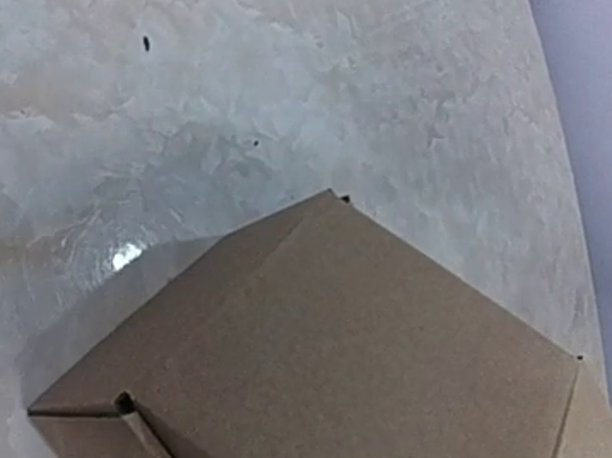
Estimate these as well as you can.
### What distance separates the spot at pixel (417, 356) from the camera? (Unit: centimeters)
16.2 cm

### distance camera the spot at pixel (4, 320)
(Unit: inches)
6.6 in

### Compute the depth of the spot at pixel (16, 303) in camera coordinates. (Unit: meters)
0.172 m

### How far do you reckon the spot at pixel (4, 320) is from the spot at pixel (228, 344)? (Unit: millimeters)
76 mm

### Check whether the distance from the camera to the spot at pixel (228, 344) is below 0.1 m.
no

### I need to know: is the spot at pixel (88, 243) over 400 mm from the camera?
no

